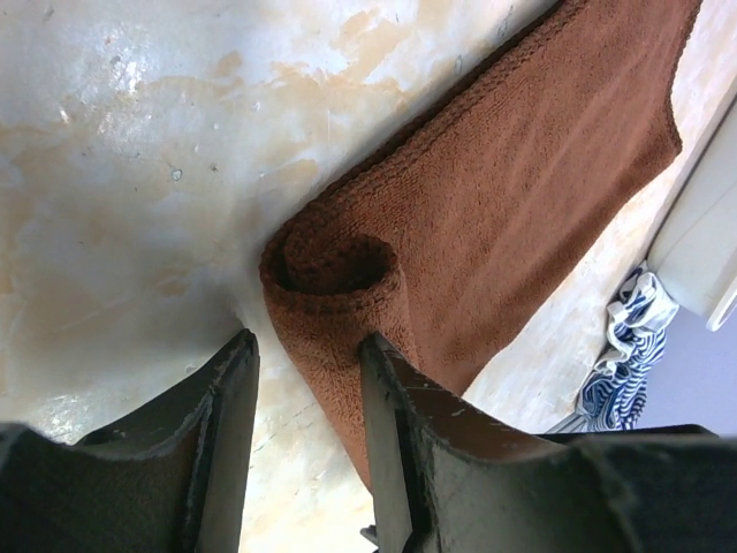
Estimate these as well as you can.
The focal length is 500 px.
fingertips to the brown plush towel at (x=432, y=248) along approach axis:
1.6 in.
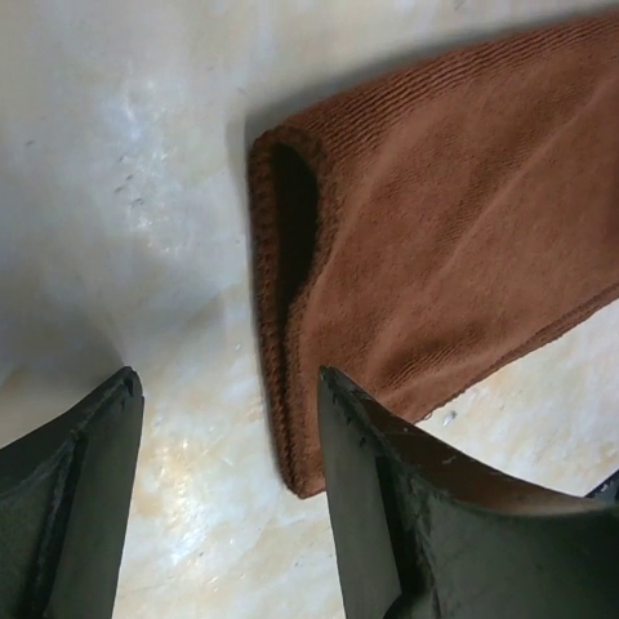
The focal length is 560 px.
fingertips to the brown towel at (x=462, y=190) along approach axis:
2.8 in.
